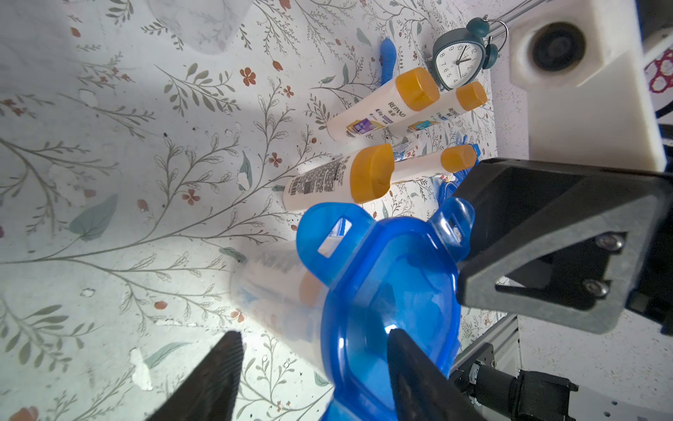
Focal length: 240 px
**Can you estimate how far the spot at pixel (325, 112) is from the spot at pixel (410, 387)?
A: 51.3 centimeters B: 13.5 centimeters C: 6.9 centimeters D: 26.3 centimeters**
D: 26.3 centimeters

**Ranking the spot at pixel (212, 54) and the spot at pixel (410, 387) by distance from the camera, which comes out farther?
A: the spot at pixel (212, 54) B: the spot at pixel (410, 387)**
A: the spot at pixel (212, 54)

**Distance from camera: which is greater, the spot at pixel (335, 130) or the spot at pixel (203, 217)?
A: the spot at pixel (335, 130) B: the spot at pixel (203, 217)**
A: the spot at pixel (335, 130)

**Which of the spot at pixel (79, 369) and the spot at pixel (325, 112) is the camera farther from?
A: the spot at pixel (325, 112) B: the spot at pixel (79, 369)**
A: the spot at pixel (325, 112)

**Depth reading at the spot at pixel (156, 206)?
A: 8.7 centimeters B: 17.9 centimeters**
B: 17.9 centimeters

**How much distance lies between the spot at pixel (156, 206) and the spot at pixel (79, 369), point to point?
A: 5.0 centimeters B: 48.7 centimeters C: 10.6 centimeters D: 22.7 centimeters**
C: 10.6 centimeters

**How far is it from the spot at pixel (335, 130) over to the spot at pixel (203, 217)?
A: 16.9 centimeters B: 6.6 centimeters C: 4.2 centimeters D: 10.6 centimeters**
A: 16.9 centimeters

